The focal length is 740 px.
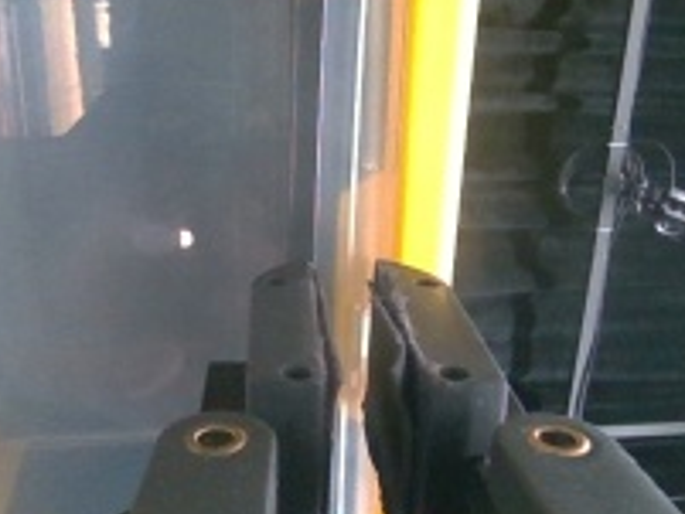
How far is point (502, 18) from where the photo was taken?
1858 mm

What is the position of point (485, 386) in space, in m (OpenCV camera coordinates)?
(0.014, 0.013, 0.076)

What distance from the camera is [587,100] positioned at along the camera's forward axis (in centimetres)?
194.3

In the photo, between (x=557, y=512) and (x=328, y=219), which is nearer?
(x=557, y=512)

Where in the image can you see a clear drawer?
(76, 205)

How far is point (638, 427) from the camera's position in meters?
2.154

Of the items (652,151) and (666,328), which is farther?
(666,328)

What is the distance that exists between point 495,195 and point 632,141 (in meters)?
0.364

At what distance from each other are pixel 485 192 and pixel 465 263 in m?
0.196

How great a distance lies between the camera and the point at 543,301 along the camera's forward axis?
207.9cm

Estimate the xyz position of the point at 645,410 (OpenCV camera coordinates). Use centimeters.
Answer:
(89.6, 45.8, 224.3)

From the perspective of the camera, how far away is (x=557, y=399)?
85.91 inches

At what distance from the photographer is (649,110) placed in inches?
77.30

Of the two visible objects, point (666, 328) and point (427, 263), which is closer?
point (427, 263)

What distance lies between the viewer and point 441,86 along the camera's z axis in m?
0.092

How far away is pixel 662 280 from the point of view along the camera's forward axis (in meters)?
2.125

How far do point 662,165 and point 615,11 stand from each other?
1.315 feet
